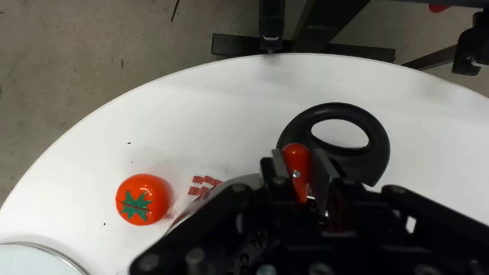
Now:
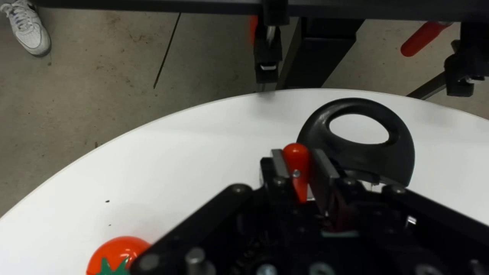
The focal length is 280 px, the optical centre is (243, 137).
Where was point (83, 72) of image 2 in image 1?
out of view
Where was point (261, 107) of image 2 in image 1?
[265, 70]
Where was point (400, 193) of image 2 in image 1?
on the gripper
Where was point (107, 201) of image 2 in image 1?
[128, 143]
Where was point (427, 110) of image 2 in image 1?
[429, 84]
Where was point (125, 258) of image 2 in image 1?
[144, 191]
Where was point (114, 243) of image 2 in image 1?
[135, 179]
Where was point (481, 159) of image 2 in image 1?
[470, 135]
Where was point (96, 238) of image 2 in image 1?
[122, 171]
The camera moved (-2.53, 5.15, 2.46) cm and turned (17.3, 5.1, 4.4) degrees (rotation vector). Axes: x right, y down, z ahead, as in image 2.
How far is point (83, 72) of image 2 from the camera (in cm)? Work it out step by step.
Match in image 1: out of view, so can't triangulate
Estimated depth ~ 107.3 cm
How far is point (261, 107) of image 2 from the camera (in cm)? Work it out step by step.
Match in image 1: (265, 70)
Lens distortion: small
With the camera's turn undone = (265, 70) rotated by (-17.3, -5.1, -4.4) degrees = (238, 155)
Parallax in y = 155 - 107 = 48 px
Pixels from centre = 155 - 137 = 18 px
Depth = (focal length * move down - pixels from centre * move ahead) / parallax = (280 * 5.15 - 18 * 2.46) / 48 = (1442 - 44.28) / 48 = 1397.72 / 48 = 29.1 cm
